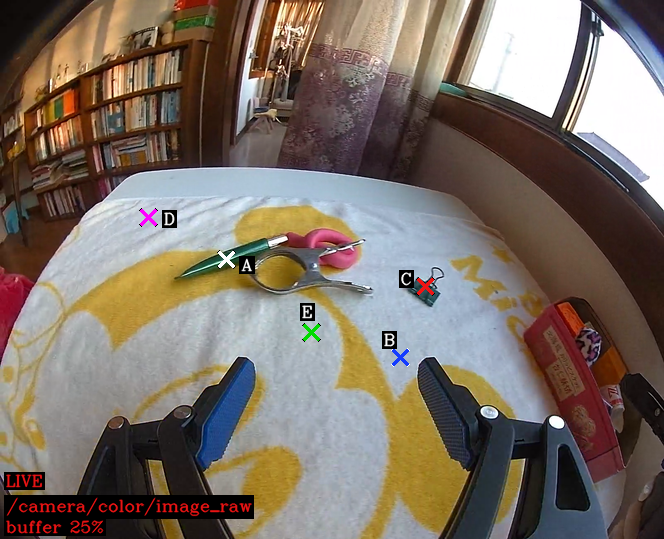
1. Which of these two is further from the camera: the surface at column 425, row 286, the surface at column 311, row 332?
The surface at column 425, row 286.
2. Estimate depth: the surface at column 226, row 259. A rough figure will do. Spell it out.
Twenty-three centimetres.
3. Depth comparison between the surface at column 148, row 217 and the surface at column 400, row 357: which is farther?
The surface at column 148, row 217.
